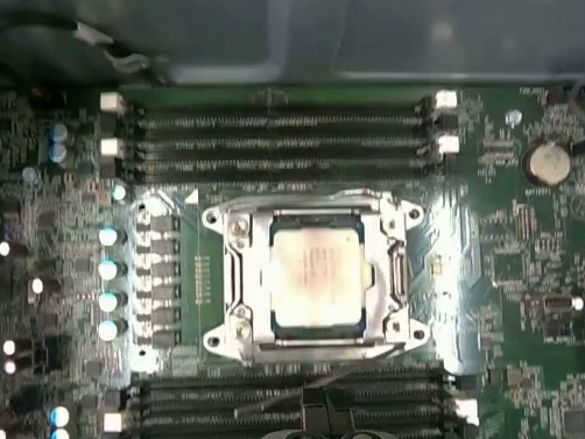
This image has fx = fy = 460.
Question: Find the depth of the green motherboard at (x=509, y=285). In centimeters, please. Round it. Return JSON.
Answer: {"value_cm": 22}

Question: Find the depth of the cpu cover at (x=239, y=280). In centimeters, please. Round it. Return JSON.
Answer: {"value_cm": 21}

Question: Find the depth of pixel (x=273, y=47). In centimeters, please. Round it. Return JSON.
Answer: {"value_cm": 19}

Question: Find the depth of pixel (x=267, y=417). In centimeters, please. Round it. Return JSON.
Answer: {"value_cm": 20}

